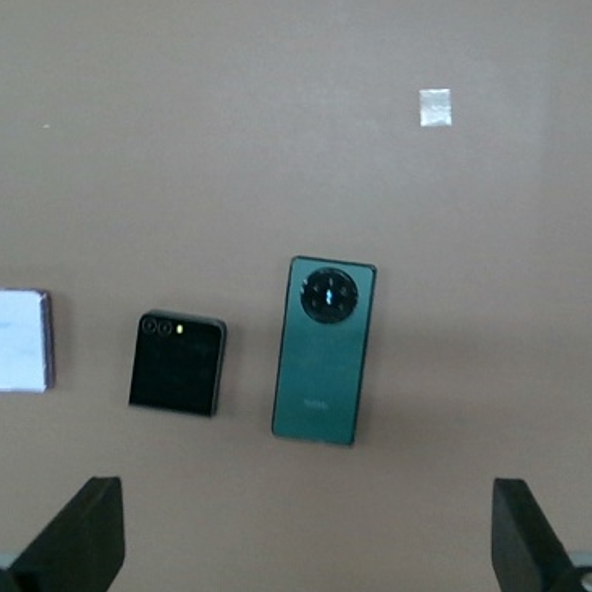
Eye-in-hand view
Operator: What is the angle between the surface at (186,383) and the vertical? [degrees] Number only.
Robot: 89
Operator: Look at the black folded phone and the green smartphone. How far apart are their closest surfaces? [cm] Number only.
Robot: 5
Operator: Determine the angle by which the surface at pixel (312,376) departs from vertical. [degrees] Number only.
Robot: 88
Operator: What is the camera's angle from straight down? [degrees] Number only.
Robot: 10
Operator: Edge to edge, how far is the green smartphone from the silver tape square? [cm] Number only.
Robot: 12
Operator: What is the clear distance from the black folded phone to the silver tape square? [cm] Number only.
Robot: 23
